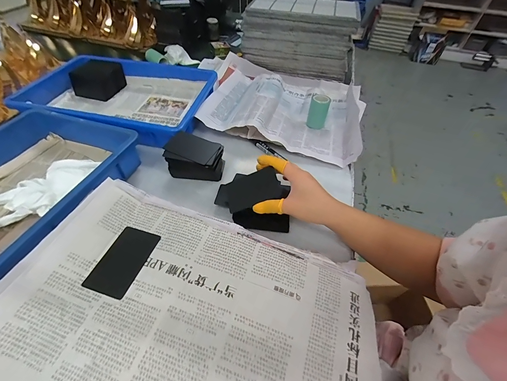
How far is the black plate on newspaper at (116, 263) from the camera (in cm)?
31.0
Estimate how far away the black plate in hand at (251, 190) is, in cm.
40.2
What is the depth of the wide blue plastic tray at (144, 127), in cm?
57.1
